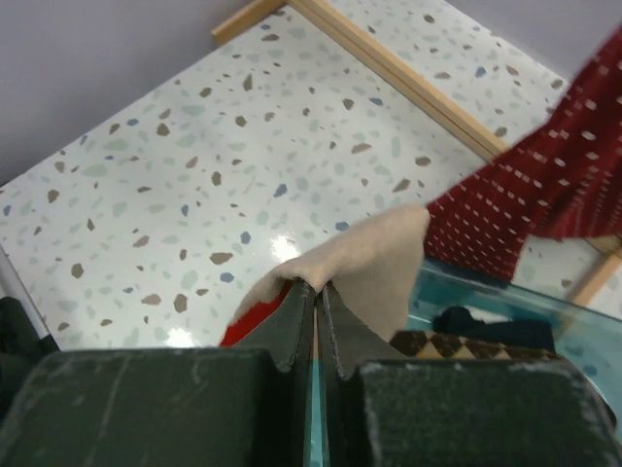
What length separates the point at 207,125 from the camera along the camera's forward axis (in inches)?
20.42

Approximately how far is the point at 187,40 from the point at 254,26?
104 mm

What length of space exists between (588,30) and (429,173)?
28.4 centimetres

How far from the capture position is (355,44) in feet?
1.77

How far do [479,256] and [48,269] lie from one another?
47.4 cm

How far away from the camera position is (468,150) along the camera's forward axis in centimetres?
48.4

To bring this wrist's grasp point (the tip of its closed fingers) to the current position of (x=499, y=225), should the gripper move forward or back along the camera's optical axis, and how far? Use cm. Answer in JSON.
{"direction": "forward", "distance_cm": 8.9}

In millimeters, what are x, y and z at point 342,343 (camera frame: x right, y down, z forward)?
(5, 22, 82)

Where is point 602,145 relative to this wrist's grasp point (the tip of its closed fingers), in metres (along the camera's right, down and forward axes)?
(0.119, -0.057, 0.008)

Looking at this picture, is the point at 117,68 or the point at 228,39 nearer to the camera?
the point at 117,68

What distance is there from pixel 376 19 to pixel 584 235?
0.43 m

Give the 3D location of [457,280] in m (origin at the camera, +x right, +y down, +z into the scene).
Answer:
(0.123, 0.037, 0.339)

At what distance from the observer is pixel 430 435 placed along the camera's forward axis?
29 millimetres

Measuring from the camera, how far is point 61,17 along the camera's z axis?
44.8 cm

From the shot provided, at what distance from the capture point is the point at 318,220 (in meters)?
0.46

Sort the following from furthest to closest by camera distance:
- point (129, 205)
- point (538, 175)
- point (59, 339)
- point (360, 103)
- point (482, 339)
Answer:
point (360, 103), point (129, 205), point (59, 339), point (482, 339), point (538, 175)

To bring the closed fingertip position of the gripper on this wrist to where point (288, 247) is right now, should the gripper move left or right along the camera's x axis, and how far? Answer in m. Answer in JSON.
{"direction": "left", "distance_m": 0.034}

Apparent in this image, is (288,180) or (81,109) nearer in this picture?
(288,180)

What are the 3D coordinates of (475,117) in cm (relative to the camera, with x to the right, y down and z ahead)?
(20.8, -16.2, 50.3)

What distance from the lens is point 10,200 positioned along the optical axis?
1.601ft

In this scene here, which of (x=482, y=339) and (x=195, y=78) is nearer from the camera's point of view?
(x=482, y=339)

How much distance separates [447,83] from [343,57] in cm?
15.2

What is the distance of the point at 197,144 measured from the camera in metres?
0.51

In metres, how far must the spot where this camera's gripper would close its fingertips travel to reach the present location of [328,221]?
0.31

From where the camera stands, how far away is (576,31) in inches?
19.70

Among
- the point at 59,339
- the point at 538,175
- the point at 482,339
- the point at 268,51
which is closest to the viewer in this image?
the point at 538,175

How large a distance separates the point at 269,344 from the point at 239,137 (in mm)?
464
